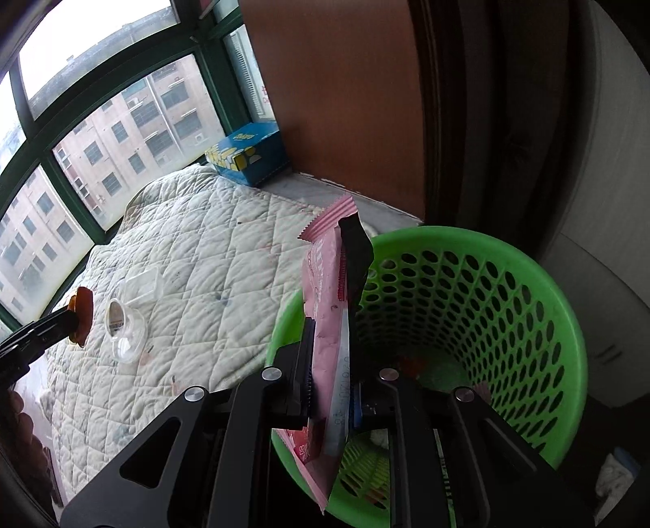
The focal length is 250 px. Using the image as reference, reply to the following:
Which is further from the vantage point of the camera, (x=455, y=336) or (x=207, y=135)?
(x=207, y=135)

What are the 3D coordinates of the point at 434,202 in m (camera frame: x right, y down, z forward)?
(0.135, -0.076, 0.291)

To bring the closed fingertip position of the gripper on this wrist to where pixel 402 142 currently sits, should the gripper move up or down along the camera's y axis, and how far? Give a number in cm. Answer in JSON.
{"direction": "up", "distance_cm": 17.4}

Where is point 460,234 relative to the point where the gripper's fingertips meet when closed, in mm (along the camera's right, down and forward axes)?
(128, -64, 90)

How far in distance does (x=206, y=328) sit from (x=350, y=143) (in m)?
0.311

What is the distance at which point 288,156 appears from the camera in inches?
18.23

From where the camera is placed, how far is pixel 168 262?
0.396m

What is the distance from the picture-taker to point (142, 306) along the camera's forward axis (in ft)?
1.113

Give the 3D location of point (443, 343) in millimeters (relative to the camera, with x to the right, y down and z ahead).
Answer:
(177, 123, 340)

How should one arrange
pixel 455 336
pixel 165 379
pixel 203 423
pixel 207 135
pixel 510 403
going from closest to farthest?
pixel 203 423
pixel 510 403
pixel 165 379
pixel 455 336
pixel 207 135

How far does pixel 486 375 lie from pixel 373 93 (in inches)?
15.11

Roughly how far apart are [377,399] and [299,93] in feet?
1.270

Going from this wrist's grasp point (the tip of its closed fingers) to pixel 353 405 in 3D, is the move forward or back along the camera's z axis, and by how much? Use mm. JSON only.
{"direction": "back", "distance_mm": 58}

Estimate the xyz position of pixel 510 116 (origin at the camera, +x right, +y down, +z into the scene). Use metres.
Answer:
(0.362, -0.289, 0.333)

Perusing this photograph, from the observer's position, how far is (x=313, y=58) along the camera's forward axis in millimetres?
243

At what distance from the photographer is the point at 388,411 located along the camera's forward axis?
0.066 metres

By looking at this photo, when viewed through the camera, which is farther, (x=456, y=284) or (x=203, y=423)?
(x=456, y=284)

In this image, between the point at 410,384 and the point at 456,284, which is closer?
the point at 410,384

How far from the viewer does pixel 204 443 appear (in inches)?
2.05

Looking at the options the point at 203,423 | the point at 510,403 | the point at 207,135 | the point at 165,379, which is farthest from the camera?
the point at 207,135

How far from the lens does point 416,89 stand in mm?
191

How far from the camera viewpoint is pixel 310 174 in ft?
1.487

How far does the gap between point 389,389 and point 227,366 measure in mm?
219

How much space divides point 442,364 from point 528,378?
178mm

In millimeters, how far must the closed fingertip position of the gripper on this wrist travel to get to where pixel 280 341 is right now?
74

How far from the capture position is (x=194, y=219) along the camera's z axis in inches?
18.36

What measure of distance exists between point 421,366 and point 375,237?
243 millimetres
